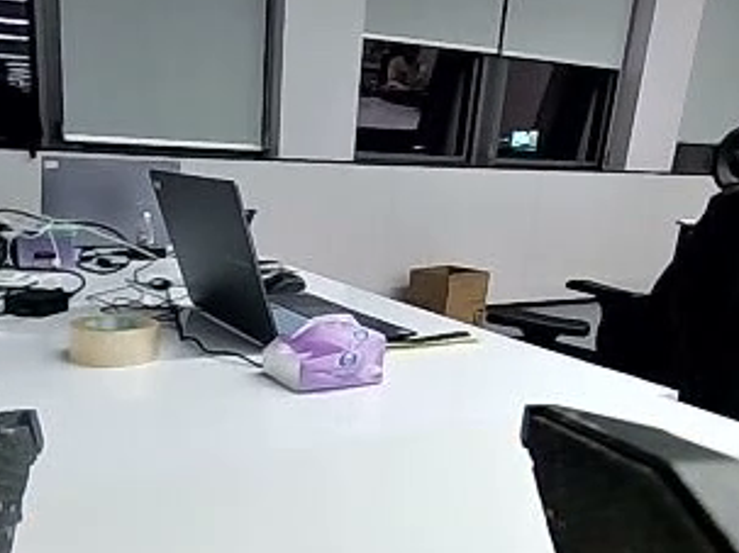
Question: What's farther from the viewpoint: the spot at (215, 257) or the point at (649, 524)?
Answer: The spot at (215, 257)

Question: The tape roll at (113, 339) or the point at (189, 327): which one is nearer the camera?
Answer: The tape roll at (113, 339)

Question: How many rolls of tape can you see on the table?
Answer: Just one.

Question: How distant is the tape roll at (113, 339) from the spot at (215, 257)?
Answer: 0.228 m

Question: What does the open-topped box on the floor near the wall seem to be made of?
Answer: It seems to be made of cardboard.

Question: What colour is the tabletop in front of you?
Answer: The tabletop is white.

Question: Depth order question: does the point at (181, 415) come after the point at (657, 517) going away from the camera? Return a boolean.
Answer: True

